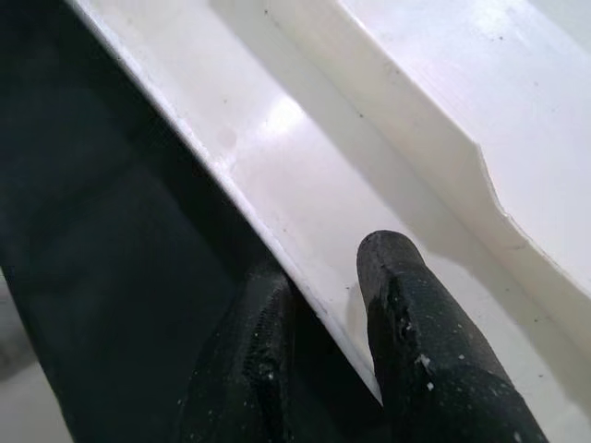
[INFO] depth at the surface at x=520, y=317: 0.118m
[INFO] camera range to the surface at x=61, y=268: 0.130m
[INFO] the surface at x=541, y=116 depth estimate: 0.148m
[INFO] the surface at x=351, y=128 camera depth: 0.142m
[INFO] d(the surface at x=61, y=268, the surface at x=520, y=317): 0.152m
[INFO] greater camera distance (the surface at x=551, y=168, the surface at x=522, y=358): the surface at x=551, y=168
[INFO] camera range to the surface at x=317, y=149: 0.139m
